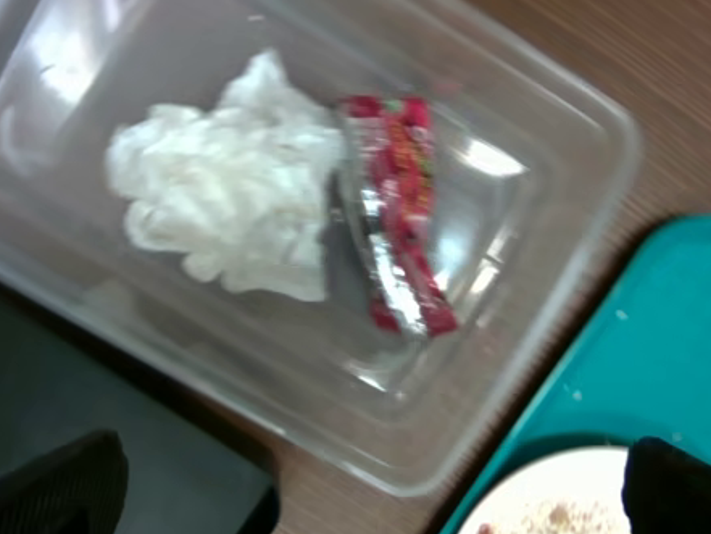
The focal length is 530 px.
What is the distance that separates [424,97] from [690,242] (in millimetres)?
183

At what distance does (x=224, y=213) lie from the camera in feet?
0.88

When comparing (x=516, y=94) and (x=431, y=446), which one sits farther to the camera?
(x=431, y=446)

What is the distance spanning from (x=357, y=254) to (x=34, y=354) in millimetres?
202

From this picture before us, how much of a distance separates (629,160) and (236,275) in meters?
0.19

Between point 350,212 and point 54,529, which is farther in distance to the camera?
point 350,212

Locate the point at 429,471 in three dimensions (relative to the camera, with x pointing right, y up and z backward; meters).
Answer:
(0.032, -0.087, -0.220)

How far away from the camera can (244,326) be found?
31.6 cm

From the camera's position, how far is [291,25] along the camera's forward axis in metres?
0.30

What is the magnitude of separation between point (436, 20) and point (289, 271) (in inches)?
6.36

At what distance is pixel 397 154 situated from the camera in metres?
0.28

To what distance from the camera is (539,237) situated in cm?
31.2

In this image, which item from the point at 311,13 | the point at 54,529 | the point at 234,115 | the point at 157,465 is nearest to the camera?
the point at 54,529

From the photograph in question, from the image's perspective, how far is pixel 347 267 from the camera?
31.3 centimetres

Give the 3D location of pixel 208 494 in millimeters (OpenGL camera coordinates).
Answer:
(-90, -140, -324)

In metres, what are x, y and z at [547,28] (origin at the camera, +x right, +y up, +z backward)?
(0.115, 0.142, -0.307)

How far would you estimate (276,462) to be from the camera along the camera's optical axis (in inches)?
12.75

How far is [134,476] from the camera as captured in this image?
1.062ft

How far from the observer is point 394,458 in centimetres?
32.1

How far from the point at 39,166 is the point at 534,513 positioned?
14.15 inches

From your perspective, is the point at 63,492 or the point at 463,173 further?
the point at 463,173

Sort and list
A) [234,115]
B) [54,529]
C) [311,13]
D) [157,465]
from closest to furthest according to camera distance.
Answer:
[54,529] < [234,115] < [311,13] < [157,465]

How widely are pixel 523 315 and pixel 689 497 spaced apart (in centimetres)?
24.7
